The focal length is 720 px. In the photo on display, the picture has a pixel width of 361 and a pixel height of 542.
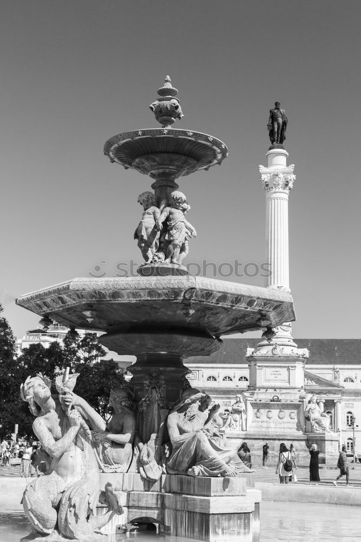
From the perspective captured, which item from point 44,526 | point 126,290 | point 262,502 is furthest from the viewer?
point 262,502

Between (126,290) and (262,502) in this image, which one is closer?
(126,290)

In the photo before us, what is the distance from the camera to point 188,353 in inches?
370

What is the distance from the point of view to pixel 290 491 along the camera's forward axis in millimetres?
12008

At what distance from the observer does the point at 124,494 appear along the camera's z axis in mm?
7973

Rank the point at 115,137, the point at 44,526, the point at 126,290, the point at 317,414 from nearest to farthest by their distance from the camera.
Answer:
1. the point at 44,526
2. the point at 126,290
3. the point at 115,137
4. the point at 317,414

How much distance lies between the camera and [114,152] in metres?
9.39

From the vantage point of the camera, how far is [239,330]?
9922mm

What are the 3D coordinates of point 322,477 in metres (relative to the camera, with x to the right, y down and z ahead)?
(4.52, 6.58, 23.02)

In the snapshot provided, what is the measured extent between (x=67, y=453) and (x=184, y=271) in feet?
10.2

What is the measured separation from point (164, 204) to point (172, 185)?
0.38m

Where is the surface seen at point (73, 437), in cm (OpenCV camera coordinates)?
(-96, 149, 646)

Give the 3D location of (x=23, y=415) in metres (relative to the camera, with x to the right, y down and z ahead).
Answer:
(-8.21, 7.57, 37.75)

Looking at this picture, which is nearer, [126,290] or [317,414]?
[126,290]

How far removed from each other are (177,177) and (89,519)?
492cm

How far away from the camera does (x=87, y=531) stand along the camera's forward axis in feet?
20.3

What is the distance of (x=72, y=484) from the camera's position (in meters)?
6.34

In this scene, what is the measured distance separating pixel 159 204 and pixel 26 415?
3106cm

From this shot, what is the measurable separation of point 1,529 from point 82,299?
113 inches

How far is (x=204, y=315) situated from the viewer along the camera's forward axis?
325 inches

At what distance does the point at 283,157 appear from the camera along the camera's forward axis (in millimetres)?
42719

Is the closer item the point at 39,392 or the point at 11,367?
the point at 39,392

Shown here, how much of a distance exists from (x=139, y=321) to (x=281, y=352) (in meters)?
29.5
